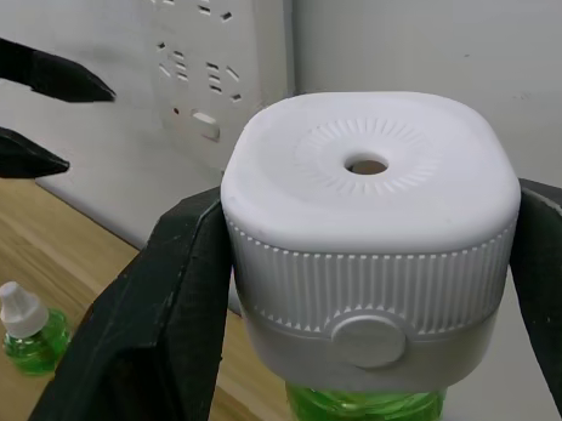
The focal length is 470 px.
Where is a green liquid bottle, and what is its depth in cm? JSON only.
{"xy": [363, 411], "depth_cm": 9.5}
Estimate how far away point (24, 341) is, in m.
0.343
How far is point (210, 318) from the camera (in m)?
0.078
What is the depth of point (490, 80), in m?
0.189
